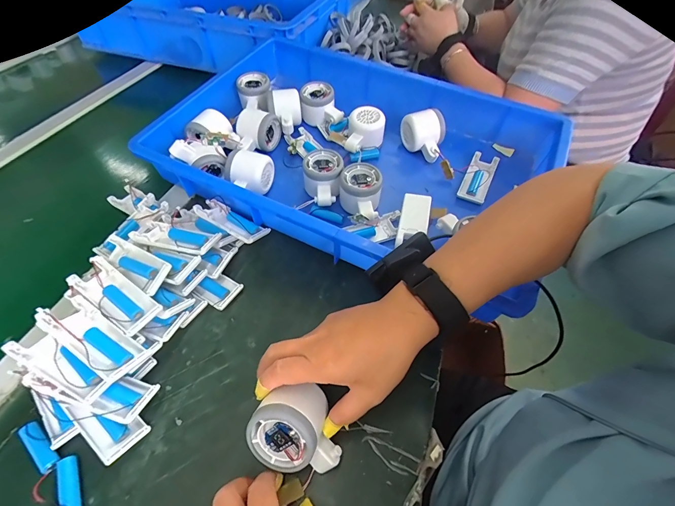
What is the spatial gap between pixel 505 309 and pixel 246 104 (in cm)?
51.0

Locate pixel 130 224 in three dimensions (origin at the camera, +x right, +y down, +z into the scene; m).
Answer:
(-0.278, -0.038, 0.432)

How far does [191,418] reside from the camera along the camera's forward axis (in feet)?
1.037

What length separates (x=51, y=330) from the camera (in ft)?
0.975

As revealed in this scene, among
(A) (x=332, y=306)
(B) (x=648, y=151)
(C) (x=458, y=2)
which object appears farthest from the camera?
(B) (x=648, y=151)

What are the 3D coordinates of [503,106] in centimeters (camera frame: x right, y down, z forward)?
(26.0, -23.0, 50.4)

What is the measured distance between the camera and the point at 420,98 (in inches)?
21.51

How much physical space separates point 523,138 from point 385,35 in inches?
18.29

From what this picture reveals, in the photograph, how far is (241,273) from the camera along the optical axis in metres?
0.415

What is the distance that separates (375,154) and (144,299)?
38.7 centimetres

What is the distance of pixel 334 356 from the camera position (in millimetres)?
258

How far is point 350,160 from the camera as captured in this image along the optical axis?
525 mm

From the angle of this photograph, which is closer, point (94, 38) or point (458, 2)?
point (458, 2)

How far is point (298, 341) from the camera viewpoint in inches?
10.90

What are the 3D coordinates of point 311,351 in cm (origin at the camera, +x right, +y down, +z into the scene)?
(-2.1, 8.1, 26.4)

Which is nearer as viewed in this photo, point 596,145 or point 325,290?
point 325,290

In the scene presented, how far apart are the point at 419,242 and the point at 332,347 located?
0.440 feet

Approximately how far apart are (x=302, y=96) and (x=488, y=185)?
0.335 m

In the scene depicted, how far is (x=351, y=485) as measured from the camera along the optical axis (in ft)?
0.933

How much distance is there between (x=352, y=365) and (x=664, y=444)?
7.74 inches

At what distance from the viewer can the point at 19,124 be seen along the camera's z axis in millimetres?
866

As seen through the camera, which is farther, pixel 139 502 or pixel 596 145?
pixel 596 145

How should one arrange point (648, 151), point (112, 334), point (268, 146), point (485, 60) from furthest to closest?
1. point (485, 60)
2. point (648, 151)
3. point (268, 146)
4. point (112, 334)
